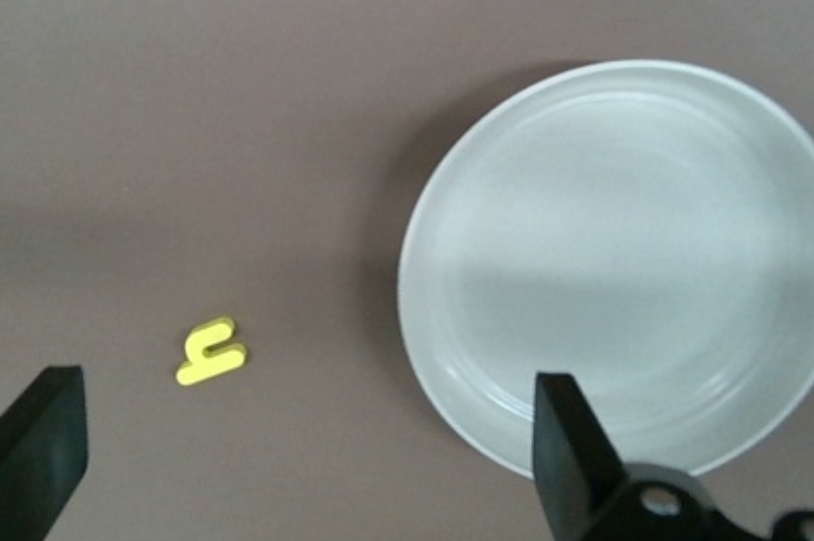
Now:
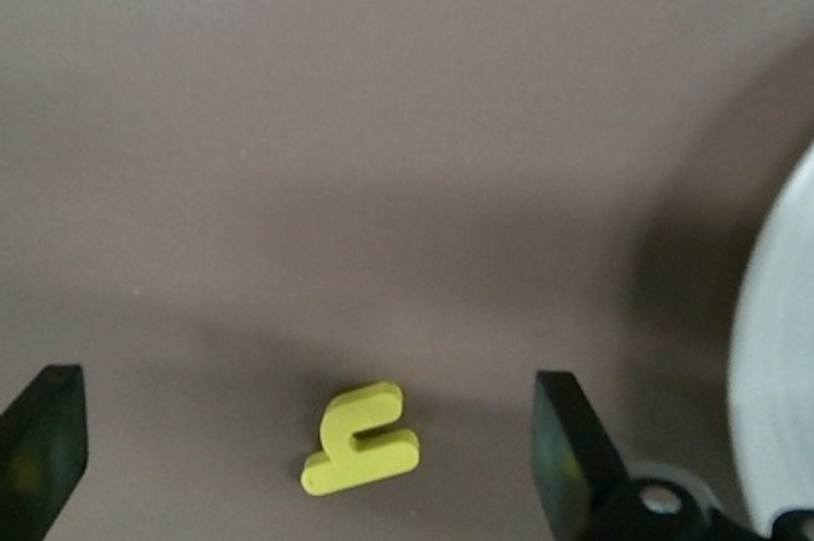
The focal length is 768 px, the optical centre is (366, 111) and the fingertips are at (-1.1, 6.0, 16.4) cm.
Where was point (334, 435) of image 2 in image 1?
[193, 349]
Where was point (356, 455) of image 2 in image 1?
[207, 360]
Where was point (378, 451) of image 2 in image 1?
[219, 356]
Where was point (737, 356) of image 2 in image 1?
[402, 261]
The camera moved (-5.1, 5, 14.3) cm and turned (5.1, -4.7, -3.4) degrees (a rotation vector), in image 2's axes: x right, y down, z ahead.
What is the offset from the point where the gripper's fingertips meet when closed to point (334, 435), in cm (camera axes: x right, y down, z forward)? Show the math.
Match in image 1: (193, 349)
Lens distortion: small
Without the rotation = (193, 349) rotated by (-5.1, 4.7, 3.4) degrees = (238, 413)
Parallax in x = 238 - 334 = -96 px
Pixels from centre = 238 - 366 = -128 px
Depth = (focal length * move right - pixels from centre * move ahead) / parallax = (768 * (-5.1) - (-128) * 14.3) / (-96) = (-3916.8 - (-1830.4)) / (-96) = -2086.4 / (-96) = 21.7 cm
Right of the camera = (x - centre x) * depth / focal length = (334 - 366) * 21.7 / 768 = -0.9 cm
Down from the camera = (y - centre y) * depth / focal length = (435 - 111) * 21.7 / 768 = 9.2 cm
From the fingertips = (right, down, depth) - fingertips = (-0.9, 9.2, 21.7) - (-1.1, 6.0, 16.4) = (0.2, 3.2, 5.3) cm
Between the fingers? no
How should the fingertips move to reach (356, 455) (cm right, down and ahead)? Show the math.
Match in image 1: (207, 360)
Lens distortion: small
Without the rotation = (207, 360) rotated by (-5.1, 4.7, 3.4) degrees = (251, 425)
Parallax in x = 251 - 356 = -105 px
Pixels from centre = 251 - 366 = -115 px
Depth = (focal length * move right - pixels from centre * move ahead) / parallax = (768 * (-5.1) - (-115) * 14.3) / (-105) = (-3916.8 - (-1644.5)) / (-105) = -2272.3 / (-105) = 21.6 cm
Right of the camera = (x - centre x) * depth / focal length = (356 - 366) * 21.6 / 768 = -0.3 cm
Down from the camera = (y - centre y) * depth / focal length = (455 - 111) * 21.6 / 768 = 9.7 cm
From the fingertips = (right, down, depth) - fingertips = (-0.3, 9.7, 21.6) - (-1.1, 6.0, 16.4) = (0.8, 3.7, 5.2) cm
Between the fingers? no
